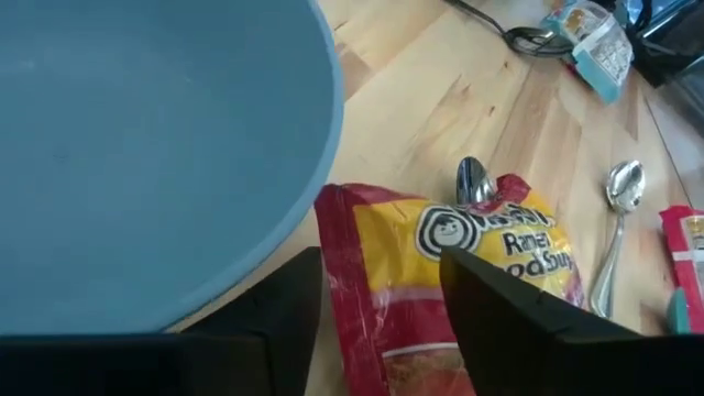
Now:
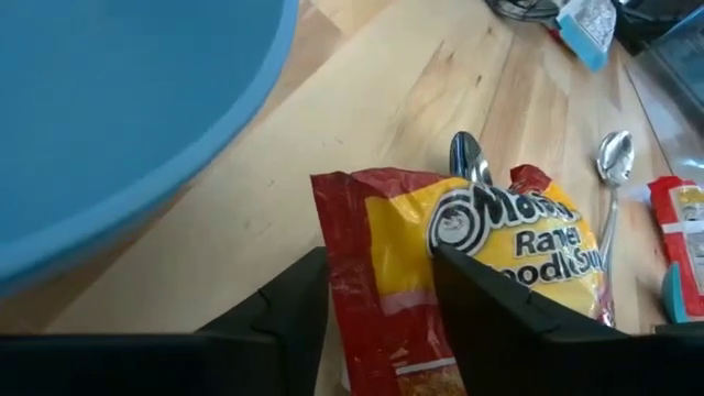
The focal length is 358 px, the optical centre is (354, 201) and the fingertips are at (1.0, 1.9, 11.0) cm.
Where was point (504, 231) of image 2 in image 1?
[491, 233]
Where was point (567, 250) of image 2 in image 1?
[538, 251]
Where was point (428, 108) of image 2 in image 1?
[442, 135]
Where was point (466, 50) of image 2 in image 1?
[482, 82]
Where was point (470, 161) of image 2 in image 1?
[475, 181]
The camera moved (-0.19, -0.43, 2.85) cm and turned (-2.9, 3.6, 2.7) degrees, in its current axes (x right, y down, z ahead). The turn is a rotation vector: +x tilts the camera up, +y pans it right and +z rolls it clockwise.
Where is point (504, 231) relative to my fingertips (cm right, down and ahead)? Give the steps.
Same point in image 1: (491, 233)
Lens distortion: small
With the camera's turn undone = (491, 233) rotated by (2.9, -3.6, -2.7) degrees = (466, 209)
Disparity in x = 466 − 504 = -38 px
Pixels from centre = 466 − 354 = 112 px
Depth = (focal length × move right − pixels from centre × move ahead) / disparity = (358 × (-0.19) − 112 × 2.85) / (-38) = (-68.02 − 319.2) / (-38) = -387.22 / (-38) = 10.2 cm
Right of the camera = (x − centre x) × depth / focal length = (504 − 354) × 10.2 / 358 = 4.3 cm
Down from the camera = (y − centre y) × depth / focal length = (231 − 201) × 10.2 / 358 = 0.9 cm
From the fingertips = (right, down, depth) − fingertips = (4.3, 0.9, 10.2) − (1.0, 1.9, 11.0) = (3.3, -1.0, -0.8) cm
Between the fingers? maybe
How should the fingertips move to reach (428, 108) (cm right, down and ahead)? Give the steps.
Same point in image 1: (442, 135)
Lens distortion: small
With the camera's turn undone = (442, 135) rotated by (2.9, -3.6, -2.7) degrees = (416, 114)
Disparity in x = 416 − 428 = -12 px
Pixels from centre = 416 − 354 = 62 px
Depth = (focal length × move right − pixels from centre × move ahead) / disparity = (358 × (-0.19) − 62 × 2.85) / (-12) = (-68.02 − 176.7) / (-12) = -244.72 / (-12) = 20.4 cm
Right of the camera = (x − centre x) × depth / focal length = (428 − 354) × 20.4 / 358 = 4.2 cm
Down from the camera = (y − centre y) × depth / focal length = (108 − 201) × 20.4 / 358 = -5.3 cm
From the fingertips = (right, down, depth) − fingertips = (4.2, -5.3, 20.4) − (1.0, 1.9, 11.0) = (3.2, -7.2, 9.4) cm
Between the fingers? no
